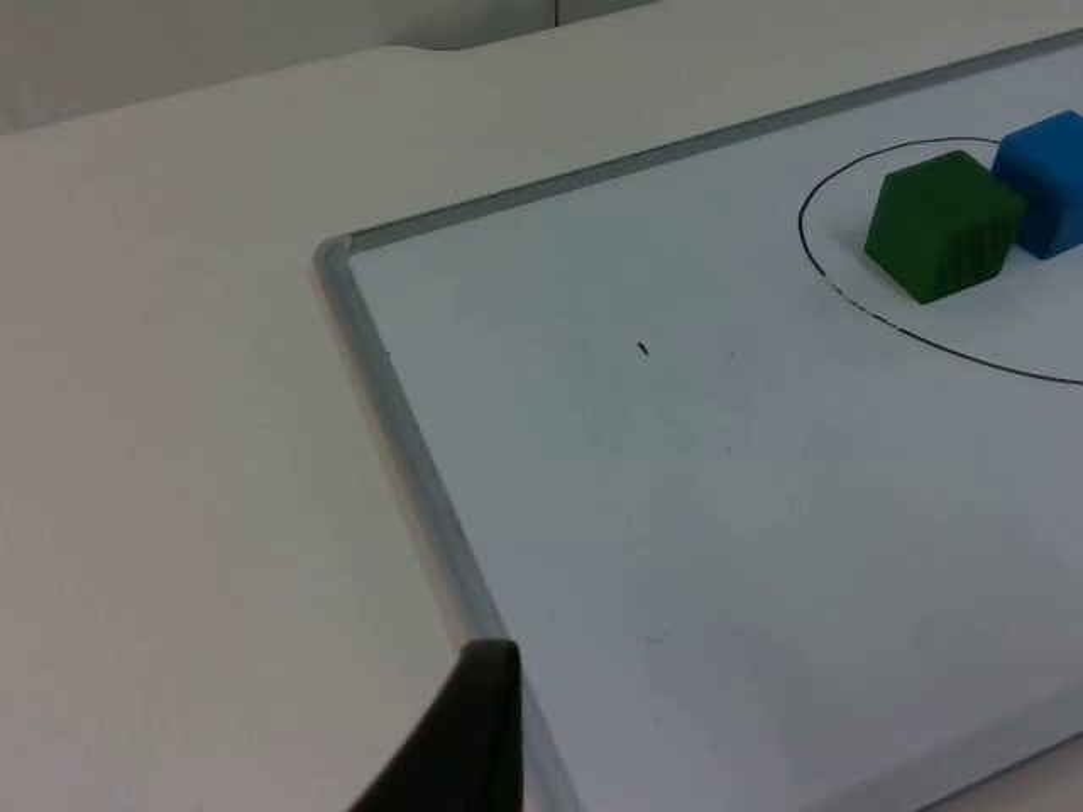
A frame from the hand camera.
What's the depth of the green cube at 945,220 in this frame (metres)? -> 0.504m.
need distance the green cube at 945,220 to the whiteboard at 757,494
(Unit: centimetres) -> 16.7cm.
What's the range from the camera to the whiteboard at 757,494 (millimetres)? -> 464mm.
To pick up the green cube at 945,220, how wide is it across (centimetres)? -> 7.7cm.
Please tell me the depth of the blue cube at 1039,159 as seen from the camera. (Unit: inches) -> 20.9in.
